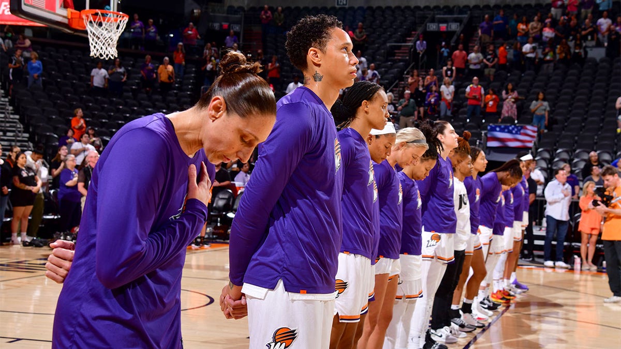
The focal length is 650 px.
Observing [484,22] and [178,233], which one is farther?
[484,22]

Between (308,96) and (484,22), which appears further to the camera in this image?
(484,22)

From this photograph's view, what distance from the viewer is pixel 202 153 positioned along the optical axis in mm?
1943

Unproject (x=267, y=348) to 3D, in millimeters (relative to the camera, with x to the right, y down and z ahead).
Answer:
(-158, 637, 2363)

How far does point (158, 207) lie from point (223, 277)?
7.63 m

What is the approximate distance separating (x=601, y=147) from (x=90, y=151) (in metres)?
10.5

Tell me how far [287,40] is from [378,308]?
78.6 inches

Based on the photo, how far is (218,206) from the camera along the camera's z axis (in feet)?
41.9

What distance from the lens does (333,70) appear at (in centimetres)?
273

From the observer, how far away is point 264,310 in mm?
2344

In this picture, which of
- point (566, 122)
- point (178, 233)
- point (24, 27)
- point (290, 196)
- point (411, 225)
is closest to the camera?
point (178, 233)

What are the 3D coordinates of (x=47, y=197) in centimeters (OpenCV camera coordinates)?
(-484, 42, 1190)

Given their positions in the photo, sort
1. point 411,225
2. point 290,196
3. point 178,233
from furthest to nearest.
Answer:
1. point 411,225
2. point 290,196
3. point 178,233

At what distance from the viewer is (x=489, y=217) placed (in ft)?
24.4

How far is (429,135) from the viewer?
5.46m

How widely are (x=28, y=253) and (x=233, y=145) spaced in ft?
31.7

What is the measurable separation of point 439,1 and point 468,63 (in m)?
6.33

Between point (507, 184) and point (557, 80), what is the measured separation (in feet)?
33.7

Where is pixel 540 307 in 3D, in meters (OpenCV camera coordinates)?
(2.97, 1.72, 8.34)

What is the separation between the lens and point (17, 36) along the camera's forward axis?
57.4ft

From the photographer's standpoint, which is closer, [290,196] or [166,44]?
[290,196]

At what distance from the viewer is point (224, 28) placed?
2355 centimetres

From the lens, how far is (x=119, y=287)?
65.2 inches
